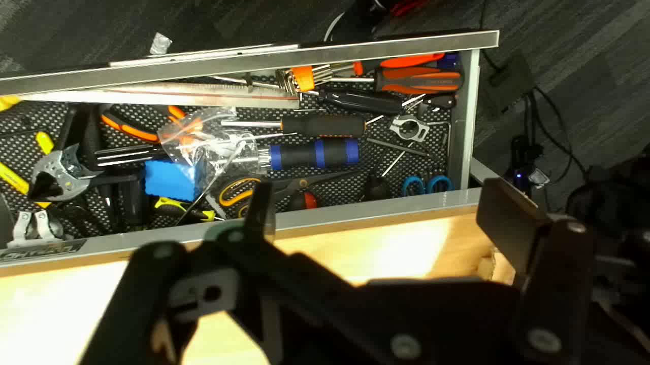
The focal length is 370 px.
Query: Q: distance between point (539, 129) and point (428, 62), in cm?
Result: Roughly 115.3 centimetres.
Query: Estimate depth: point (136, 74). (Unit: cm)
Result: Roughly 39.2 centimetres.
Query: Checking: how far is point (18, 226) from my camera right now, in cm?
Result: Roughly 46.8 centimetres.
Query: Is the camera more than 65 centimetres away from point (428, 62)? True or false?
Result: False.
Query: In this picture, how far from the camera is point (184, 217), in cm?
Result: Roughly 49.3 centimetres.
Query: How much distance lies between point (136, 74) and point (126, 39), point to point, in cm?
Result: Roughly 85.9 centimetres.
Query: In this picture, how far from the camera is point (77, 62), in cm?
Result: Roughly 110.3 centimetres.
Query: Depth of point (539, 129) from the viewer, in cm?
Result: Roughly 139.0 centimetres.
